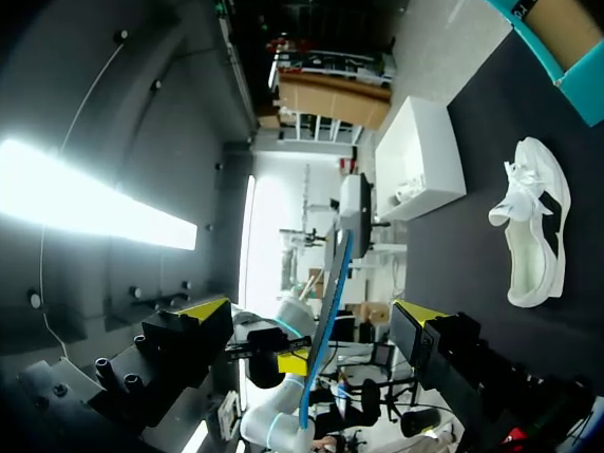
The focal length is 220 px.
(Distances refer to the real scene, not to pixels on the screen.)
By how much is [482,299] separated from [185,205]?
4269mm

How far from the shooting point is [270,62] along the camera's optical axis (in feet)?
12.378

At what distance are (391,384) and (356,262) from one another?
2.472m

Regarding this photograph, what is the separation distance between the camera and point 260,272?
16.312ft

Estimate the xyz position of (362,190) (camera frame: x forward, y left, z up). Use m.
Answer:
(1.772, -0.495, 0.295)

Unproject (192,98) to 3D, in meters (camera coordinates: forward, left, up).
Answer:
(3.258, 2.033, 2.320)

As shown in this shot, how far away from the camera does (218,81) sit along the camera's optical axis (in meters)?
3.254

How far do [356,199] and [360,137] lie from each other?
3684mm

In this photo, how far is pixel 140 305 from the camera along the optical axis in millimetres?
2360

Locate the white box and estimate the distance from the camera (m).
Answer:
(423, 161), 0.480 m

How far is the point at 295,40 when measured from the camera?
2679 mm

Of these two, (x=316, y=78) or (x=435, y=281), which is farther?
(x=316, y=78)

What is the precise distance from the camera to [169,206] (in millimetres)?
3229

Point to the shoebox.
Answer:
[549,27]

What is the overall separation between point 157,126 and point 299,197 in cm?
343.8

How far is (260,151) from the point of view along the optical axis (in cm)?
529.9

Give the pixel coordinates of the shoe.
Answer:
[533,230]

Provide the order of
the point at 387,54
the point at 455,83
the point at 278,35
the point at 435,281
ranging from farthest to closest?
the point at 278,35 > the point at 387,54 > the point at 455,83 > the point at 435,281

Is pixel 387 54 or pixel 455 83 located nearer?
pixel 455 83

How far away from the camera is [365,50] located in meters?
2.755
